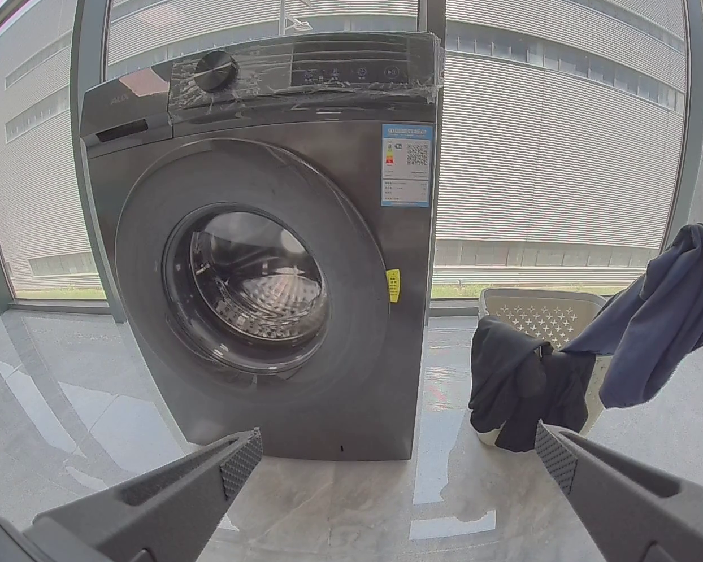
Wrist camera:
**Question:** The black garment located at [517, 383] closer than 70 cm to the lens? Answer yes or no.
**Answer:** Yes

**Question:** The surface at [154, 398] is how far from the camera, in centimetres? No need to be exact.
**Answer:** Estimated at 87 cm.

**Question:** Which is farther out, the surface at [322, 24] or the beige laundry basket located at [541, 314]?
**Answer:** That's the surface at [322, 24].

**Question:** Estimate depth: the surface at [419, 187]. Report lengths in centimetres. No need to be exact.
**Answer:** It's roughly 39 cm from the lens.

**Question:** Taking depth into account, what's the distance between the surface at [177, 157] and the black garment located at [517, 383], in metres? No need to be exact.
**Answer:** The distance is about 0.67 m.

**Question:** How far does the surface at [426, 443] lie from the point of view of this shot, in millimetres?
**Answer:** Roughly 690 mm.

